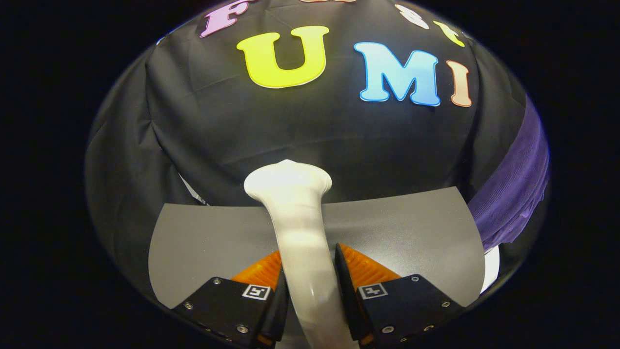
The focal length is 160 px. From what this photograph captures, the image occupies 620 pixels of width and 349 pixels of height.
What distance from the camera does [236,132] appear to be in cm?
53.5

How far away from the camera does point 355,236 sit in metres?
0.157

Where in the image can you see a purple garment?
[515, 189]

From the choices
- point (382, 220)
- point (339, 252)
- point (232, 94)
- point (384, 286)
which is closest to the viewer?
point (384, 286)

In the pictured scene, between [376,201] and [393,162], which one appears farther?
[393,162]

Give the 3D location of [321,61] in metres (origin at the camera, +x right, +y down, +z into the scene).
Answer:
(0.036, -0.453, 0.419)

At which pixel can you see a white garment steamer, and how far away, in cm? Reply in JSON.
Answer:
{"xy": [295, 218], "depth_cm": 14.0}

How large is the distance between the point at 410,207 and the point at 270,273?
0.600 ft

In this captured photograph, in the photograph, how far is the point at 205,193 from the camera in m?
0.643

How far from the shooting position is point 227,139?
53.8cm

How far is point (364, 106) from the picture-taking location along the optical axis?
1.736 ft

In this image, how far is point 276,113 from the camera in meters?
0.536

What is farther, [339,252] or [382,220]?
[382,220]

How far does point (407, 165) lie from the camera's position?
0.678 m

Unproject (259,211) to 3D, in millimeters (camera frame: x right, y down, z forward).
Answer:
(-65, 53, 193)

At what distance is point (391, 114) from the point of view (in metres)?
0.530

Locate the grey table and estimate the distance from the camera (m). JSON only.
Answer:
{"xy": [407, 233], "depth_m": 0.150}

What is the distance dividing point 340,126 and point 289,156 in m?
0.250

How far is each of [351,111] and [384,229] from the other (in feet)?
1.740

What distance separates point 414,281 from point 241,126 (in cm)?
62.9
